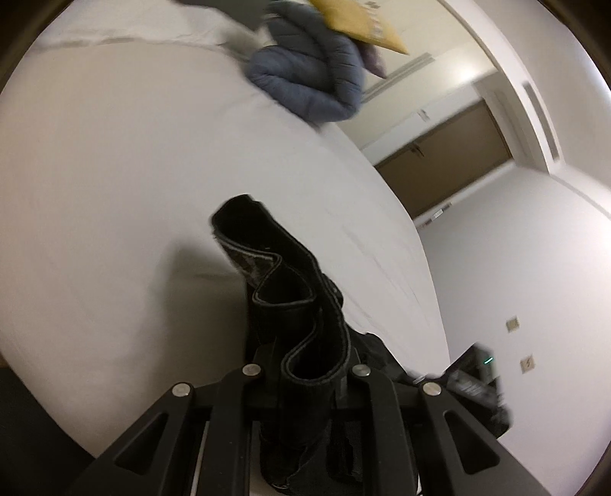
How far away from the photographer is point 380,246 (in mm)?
684

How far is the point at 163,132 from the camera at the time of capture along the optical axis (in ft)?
0.825

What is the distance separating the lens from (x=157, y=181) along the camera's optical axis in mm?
221

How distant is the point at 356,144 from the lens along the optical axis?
80.82 inches

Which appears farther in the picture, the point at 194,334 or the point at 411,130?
the point at 411,130

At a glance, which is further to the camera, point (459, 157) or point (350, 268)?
point (459, 157)

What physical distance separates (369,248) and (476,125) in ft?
8.347

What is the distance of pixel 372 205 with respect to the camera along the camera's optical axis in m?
0.861

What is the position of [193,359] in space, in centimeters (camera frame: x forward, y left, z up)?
(17.5, 9.7, -8.6)

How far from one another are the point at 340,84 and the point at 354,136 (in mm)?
1501

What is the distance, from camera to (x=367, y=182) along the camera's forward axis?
3.314 ft

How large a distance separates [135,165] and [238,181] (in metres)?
0.163

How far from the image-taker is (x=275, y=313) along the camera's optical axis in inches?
3.79

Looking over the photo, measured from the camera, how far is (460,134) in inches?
74.05

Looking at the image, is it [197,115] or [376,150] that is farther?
[376,150]

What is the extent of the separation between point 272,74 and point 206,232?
0.740m

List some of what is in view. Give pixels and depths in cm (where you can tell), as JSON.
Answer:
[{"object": "white bed", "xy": [114, 172], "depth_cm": 17.6}, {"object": "black pants", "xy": [290, 301]}]

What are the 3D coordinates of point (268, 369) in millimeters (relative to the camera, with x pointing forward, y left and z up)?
(80, 14, -40)
